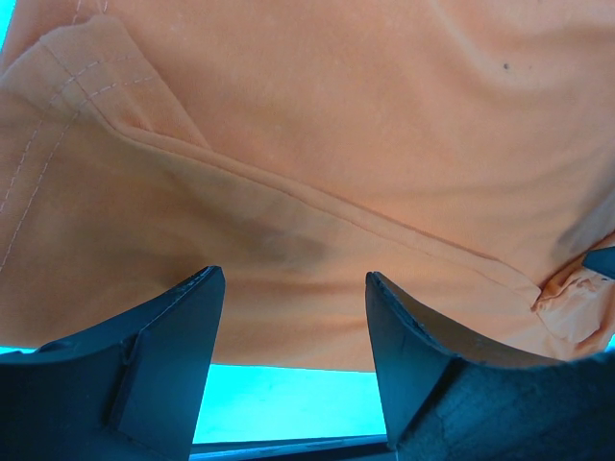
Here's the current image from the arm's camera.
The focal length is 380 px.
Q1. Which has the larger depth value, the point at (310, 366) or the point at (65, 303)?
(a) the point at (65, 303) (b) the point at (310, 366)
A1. b

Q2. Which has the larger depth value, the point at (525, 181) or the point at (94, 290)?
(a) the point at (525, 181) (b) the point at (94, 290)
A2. a

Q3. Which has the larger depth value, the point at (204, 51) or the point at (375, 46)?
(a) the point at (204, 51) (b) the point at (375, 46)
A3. b

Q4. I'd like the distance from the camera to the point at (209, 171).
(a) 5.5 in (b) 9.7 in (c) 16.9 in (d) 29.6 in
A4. a

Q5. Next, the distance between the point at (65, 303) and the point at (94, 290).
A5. 0.4 in

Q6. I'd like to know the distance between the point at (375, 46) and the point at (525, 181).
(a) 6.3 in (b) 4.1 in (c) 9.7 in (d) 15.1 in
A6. a

